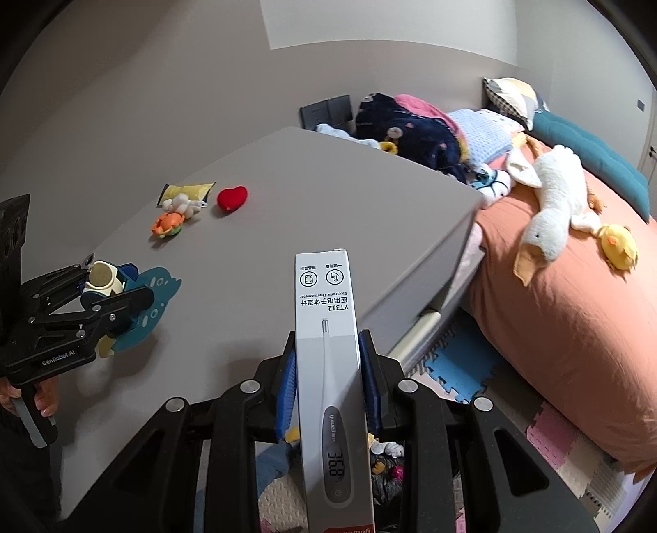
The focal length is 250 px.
- the surface at column 485, row 135 range from camera: 68.3 cm
- viewer distance to the surface at column 266, row 474: 54.6 cm
- depth of the surface at column 370, row 106: 55.9 cm
- the surface at column 360, row 156 observed depth: 38.8 cm
